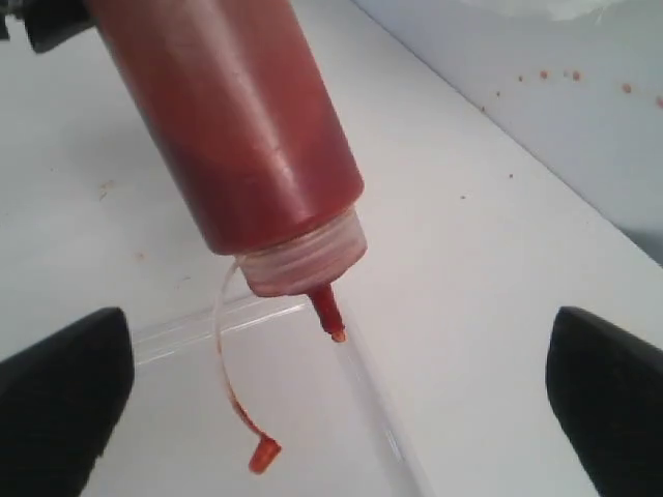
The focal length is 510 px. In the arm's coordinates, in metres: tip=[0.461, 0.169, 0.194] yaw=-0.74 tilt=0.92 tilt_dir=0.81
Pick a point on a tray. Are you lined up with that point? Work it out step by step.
Tray: at (312, 425)
Going straight down, the gripper lands at: (311, 476)
Error right in the picture ~ 0.000 m
Error up in the picture ~ 0.028 m
Picture right, in the arm's axes = (cos(yaw), sin(yaw)) = (cos(-0.74), sin(-0.74)) = (0.738, -0.674)
Picture up, in the arm's axes = (-sin(yaw), cos(yaw)) = (0.674, 0.738)
Move = error right * picture right + error up * picture up = 0.000 * (0.738, -0.674) + 0.028 * (0.674, 0.738) = (0.019, 0.021) m
Target = tip + move = (0.461, 0.169) + (0.019, 0.021) = (0.480, 0.190) m
Distance to move = sqrt(0.019**2 + 0.021**2) = 0.028 m
Lined up (within 0.02 m)? 0.028 >= 0.02, so no
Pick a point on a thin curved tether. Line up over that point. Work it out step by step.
Thin curved tether: at (220, 353)
Going straight down, the gripper lands at: (311, 476)
Error right in the picture ~ -0.061 m
Error up in the picture ~ 0.070 m
Picture right, in the arm's axes = (cos(yaw), sin(yaw)) = (cos(-0.74), sin(-0.74)) = (0.738, -0.674)
Picture up, in the arm's axes = (-sin(yaw), cos(yaw)) = (0.674, 0.738)
Move = error right * picture right + error up * picture up = -0.061 * (0.738, -0.674) + 0.070 * (0.674, 0.738) = (0.002, 0.093) m
Target = tip + move = (0.461, 0.169) + (0.002, 0.093) = (0.463, 0.262) m
Distance to move = sqrt(0.002**2 + 0.093**2) = 0.093 m
Lined up already (within 0.02 m)? 0.093 >= 0.02, so no
